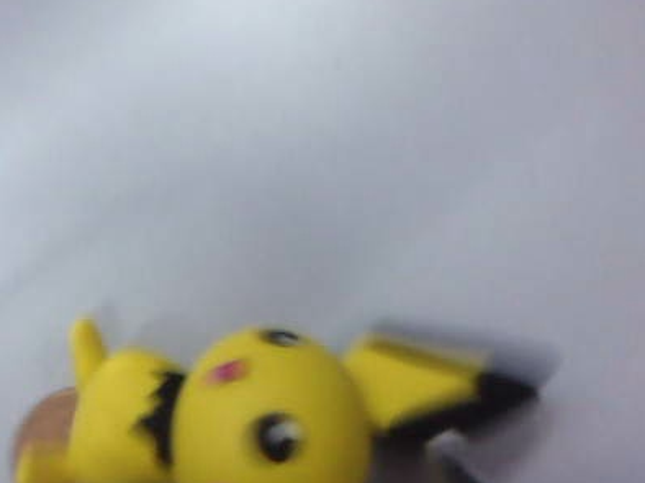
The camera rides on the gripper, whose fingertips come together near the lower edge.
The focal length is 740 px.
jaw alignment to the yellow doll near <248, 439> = 1.3cm right / 0.0cm up.
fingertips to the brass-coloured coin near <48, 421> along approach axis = 2.5cm.
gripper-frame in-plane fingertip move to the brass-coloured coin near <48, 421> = 2.1cm left / 2.3cm down.
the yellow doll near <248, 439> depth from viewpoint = 9.8cm.
